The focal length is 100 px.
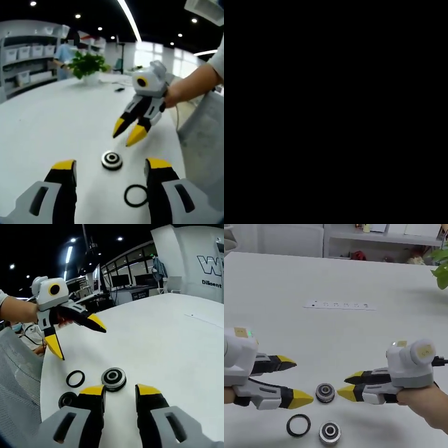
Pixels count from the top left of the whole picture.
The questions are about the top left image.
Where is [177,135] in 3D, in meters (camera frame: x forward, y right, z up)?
(0.277, 0.223, -0.078)

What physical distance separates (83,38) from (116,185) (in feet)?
13.797

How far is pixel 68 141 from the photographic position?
233 millimetres

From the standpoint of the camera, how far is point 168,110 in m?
0.454

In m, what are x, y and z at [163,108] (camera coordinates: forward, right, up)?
(0.202, 0.116, 0.010)

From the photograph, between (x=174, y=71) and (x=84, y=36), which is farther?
(x=174, y=71)

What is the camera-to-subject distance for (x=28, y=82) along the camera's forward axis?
1.543 metres

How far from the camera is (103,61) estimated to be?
0.753 meters

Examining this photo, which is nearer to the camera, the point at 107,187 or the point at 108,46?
the point at 107,187

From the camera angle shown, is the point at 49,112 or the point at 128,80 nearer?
the point at 49,112

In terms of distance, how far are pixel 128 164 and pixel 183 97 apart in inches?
9.71

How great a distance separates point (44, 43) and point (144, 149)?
9.629 ft

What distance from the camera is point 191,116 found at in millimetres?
262

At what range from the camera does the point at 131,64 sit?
4205 mm

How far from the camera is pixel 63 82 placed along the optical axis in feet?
3.271

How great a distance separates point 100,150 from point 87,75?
0.675 metres

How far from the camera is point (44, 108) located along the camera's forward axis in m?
0.399
